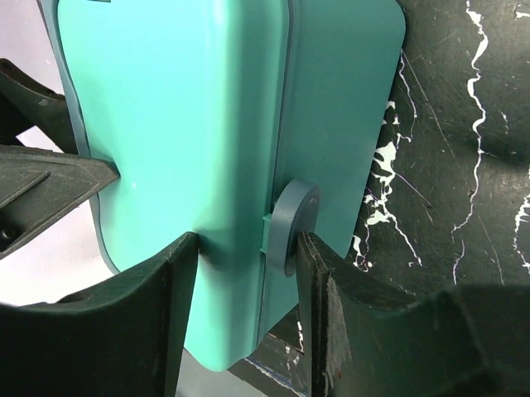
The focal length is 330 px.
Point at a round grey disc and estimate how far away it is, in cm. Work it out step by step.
Location: (291, 217)
Opposite edges: (277, 270), (306, 182)
Apparent span = sqrt((306 - 277)^2 + (270 - 182)^2) = 93 px
Actual span: about 4.2 cm
Depth = focal length * actual span / apparent span = 330 * 4.2 / 93 = 14.9 cm
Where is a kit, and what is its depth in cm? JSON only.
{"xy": [182, 124], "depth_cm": 12.6}
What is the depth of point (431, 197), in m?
0.22
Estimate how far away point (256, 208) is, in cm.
14.1
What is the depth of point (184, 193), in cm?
14.3
